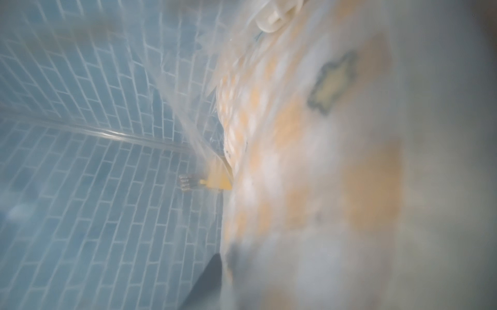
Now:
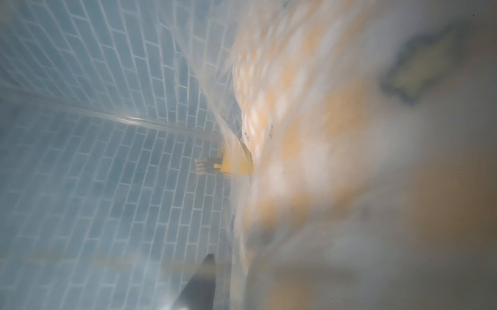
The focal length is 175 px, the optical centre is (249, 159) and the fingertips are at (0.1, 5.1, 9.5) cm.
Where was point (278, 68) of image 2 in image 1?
[247, 91]
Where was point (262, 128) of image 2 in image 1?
[240, 145]
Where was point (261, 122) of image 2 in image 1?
[238, 139]
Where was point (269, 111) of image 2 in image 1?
[244, 130]
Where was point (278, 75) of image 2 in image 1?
[248, 97]
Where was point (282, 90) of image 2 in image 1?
[251, 110]
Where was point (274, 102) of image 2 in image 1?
[247, 121]
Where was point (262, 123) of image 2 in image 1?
[239, 140]
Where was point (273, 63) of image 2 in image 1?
[244, 87]
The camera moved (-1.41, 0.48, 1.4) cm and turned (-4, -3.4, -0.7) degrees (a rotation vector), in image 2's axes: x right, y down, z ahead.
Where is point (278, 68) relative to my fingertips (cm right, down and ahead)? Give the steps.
Same point in image 1: (247, 91)
Lens distortion: small
With the camera's turn undone = (247, 91) rotated by (4, 3.4, 0.7) degrees = (258, 76)
Disparity in x = 258 - 278 = -20 px
Pixels from centre = 258 - 249 = 9 px
Depth = (focal length · move right - pixels from centre · move ahead) / disparity = (175 · (-1.41) - 9 · 1.4) / (-20) = (-246.75 - 12.6) / (-20) = -259.35 / (-20) = 13.0 cm
Right of the camera ≈ 2.1 cm
Down from the camera ≈ -6.3 cm
From the fingertips = (right, down, depth) - fingertips = (2.1, -6.3, 13.0) - (0.1, 5.1, 9.5) = (2.0, -11.4, 3.5) cm
Between the fingers? no
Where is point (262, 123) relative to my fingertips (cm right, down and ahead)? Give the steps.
Same point in image 1: (239, 140)
Lens distortion: small, but non-square pixels can throw off triangulation
Depth by eye ≈ 15.1 cm
Right of the camera ≈ 1.1 cm
Down from the camera ≈ -2.9 cm
From the fingertips = (right, down, depth) - fingertips = (1.1, -2.9, 15.1) - (0.1, 5.1, 9.5) = (1.0, -8.0, 5.6) cm
Between the fingers? no
